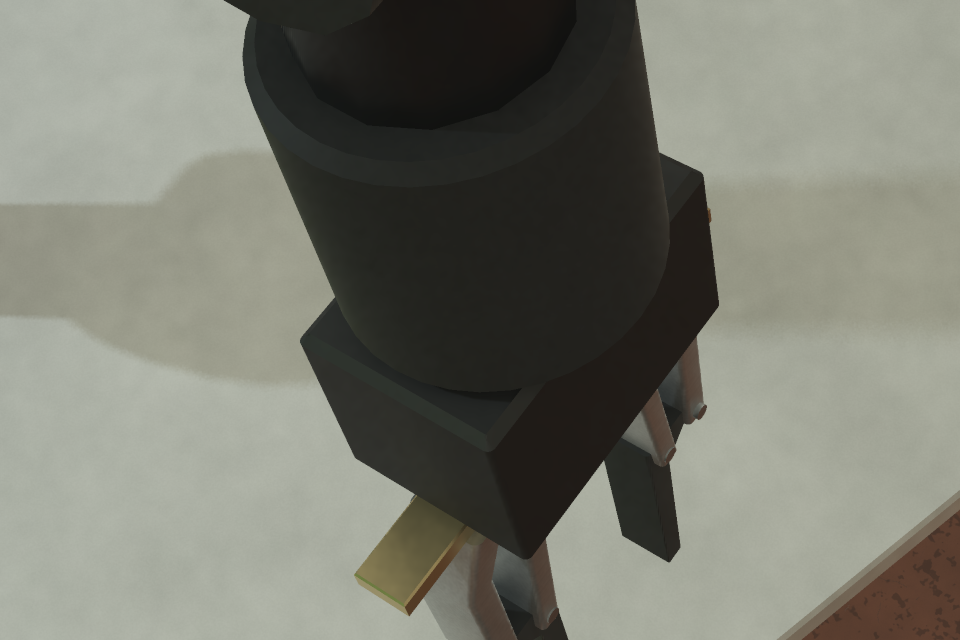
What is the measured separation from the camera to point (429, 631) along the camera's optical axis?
74.8 cm

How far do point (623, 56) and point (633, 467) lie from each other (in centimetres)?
20.3

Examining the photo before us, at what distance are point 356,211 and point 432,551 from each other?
117mm

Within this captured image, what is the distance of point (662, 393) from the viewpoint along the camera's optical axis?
1.650 feet

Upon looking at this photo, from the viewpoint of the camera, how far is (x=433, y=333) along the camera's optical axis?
1.181 ft

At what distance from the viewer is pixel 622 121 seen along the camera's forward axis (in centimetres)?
33.4

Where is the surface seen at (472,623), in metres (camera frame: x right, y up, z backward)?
(-0.002, -0.072, -0.454)

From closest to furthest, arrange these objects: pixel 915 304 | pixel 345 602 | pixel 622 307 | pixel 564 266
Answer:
pixel 564 266, pixel 622 307, pixel 345 602, pixel 915 304

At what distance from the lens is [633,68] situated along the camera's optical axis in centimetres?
33.2

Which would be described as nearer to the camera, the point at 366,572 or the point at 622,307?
the point at 622,307

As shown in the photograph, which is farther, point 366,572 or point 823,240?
point 823,240

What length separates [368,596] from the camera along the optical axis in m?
0.755

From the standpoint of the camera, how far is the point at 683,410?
0.503m

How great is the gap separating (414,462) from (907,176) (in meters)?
0.479

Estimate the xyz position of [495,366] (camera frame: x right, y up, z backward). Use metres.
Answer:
(0.003, -0.009, -0.368)

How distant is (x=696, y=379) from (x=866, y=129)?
15.07 inches

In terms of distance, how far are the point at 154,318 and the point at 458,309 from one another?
1.582 ft

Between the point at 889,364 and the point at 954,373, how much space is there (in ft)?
0.087

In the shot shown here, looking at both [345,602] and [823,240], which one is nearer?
[345,602]

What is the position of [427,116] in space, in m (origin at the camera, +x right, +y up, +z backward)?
(-0.009, 0.034, -0.318)

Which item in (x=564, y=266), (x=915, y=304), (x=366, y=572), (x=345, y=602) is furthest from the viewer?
(x=915, y=304)

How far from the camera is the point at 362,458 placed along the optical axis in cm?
43.3

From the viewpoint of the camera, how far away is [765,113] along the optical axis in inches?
33.58
